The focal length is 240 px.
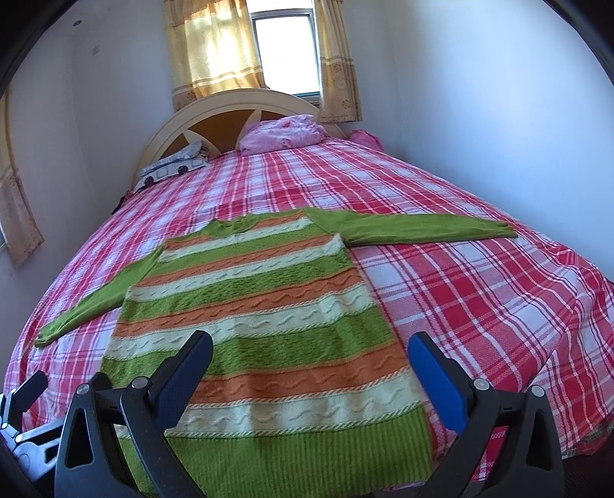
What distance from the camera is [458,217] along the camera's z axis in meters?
0.426

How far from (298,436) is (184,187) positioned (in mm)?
1085

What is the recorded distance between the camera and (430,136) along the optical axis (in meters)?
1.516

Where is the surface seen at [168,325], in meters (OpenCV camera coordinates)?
(-0.200, 0.086, 0.283)

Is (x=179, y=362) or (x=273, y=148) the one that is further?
(x=273, y=148)

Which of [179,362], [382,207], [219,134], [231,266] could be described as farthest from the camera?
[219,134]

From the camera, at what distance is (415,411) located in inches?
6.73

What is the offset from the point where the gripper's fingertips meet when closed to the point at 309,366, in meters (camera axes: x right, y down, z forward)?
(-0.003, 0.068, 0.100)

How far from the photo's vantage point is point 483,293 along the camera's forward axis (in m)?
0.267

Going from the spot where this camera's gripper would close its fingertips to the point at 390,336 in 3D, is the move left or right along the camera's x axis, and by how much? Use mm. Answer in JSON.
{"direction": "right", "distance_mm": 86}

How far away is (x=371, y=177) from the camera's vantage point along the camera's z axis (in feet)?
2.245

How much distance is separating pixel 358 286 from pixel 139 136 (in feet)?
6.915

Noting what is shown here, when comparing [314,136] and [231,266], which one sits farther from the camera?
[314,136]

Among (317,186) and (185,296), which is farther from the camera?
(317,186)

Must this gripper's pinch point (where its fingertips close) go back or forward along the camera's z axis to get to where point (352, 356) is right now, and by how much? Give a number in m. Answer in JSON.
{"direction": "forward", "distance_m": 0.103}

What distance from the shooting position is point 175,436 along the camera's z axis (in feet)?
0.543

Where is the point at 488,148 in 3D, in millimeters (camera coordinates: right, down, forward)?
(1102, -724, 1033)

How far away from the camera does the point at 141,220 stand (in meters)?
0.711

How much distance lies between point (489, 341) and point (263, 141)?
1466 mm

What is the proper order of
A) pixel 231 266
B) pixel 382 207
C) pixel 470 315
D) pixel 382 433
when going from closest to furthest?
pixel 382 433 → pixel 470 315 → pixel 231 266 → pixel 382 207

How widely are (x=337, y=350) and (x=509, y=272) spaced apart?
0.308 meters

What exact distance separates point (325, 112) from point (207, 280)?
5.623 feet

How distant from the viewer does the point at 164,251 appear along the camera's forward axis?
0.459 metres

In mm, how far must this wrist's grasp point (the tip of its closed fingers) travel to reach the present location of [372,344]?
133

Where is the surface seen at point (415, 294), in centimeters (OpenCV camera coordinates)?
(13.6, 3.9, 28.8)

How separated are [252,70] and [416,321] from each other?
6.346ft

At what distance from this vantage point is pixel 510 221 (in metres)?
0.423
